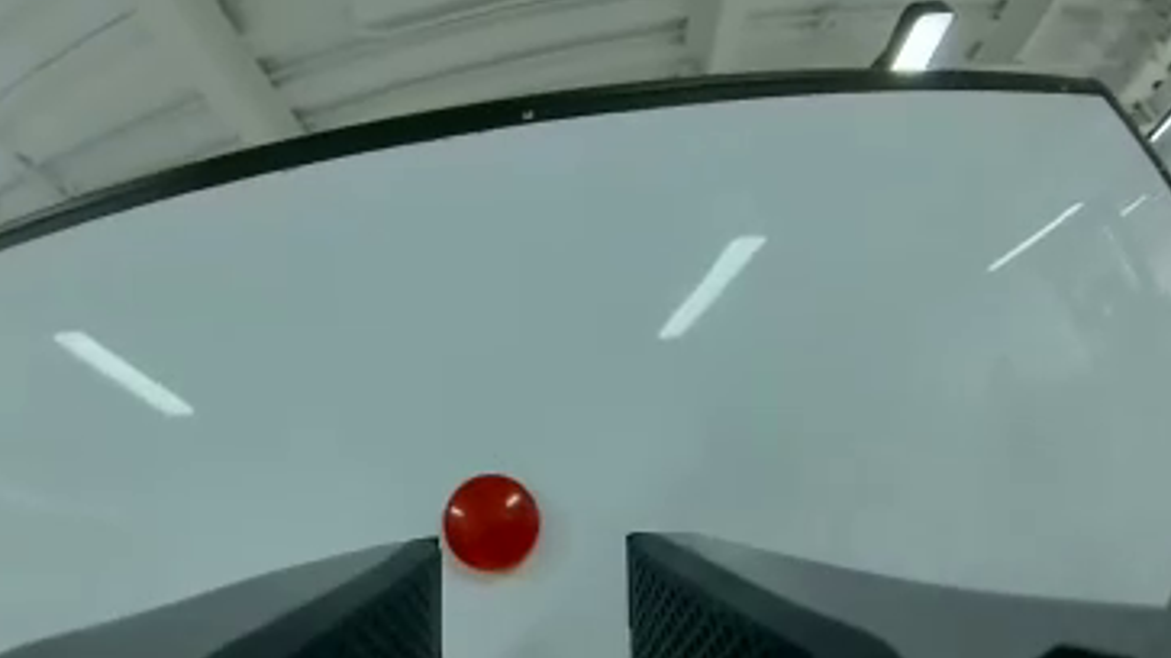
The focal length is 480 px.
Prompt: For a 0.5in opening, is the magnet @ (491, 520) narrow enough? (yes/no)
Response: No.

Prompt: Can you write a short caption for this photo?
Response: A gripper reaches toward a round red object on a glossy white board with a dark frame.

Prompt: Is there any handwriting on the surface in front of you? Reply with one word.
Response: No

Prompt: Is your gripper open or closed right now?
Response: My gripper is open, with a gap between its two fingers.

